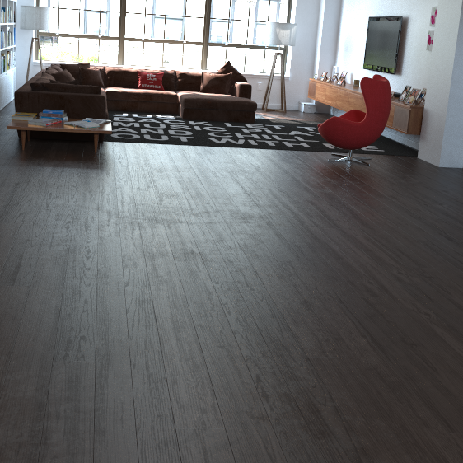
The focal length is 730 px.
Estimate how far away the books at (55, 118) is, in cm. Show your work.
Endpoints: (40, 118), (68, 117)
Real size ≈ 32.9 cm
Size in the image = sqrt((68 - 40)^2 + (118 - 117)^2) = 28 px
Depth = focal length * real size / size in the image = 730 * 32.9 / 28 = 857.8 cm
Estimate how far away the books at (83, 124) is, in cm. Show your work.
Endpoints: (64, 122), (102, 124)
Real size ≈ 42.0 cm
Size in the image = sqrt((102 - 64)^2 + (124 - 122)^2) = 38 px
Depth = focal length * real size / size in the image = 730 * 42.0 / 38 = 806.8 cm
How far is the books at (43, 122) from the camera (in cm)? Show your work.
Endpoints: (28, 121), (62, 123)
Real size ≈ 38.0 cm
Size in the image = sqrt((62 - 28)^2 + (123 - 121)^2) = 34 px
Depth = focal length * real size / size in the image = 730 * 38.0 / 34 = 815.9 cm
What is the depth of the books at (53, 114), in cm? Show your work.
Endpoints: (39, 113), (66, 114)
Real size ≈ 31.1 cm
Size in the image = sqrt((66 - 39)^2 + (114 - 113)^2) = 27 px
Depth = focal length * real size / size in the image = 730 * 31.1 / 27 = 840.9 cm
